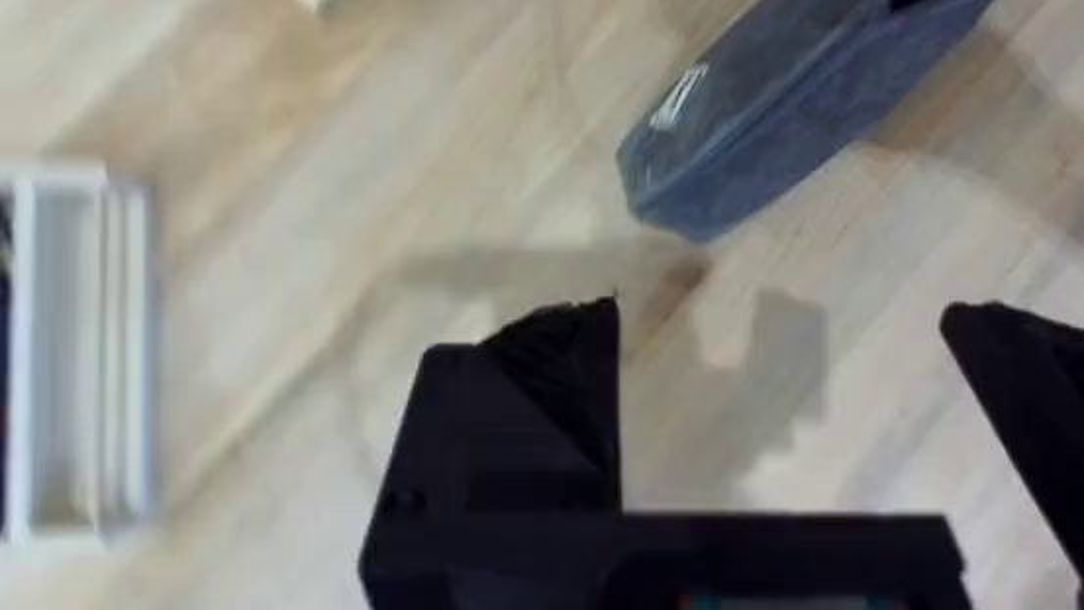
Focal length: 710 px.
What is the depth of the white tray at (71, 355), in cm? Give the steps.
True size: about 18.2 cm
Edge pixels: (79, 161), (79, 528)
Size in pixels = 528 - 161 = 367 px
Distance from the camera = focal length * true size / size in pixels = 710 * 18.2 / 367 = 35.2 cm
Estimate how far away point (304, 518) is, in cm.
39.1
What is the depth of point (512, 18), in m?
0.418
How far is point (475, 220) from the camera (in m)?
0.409
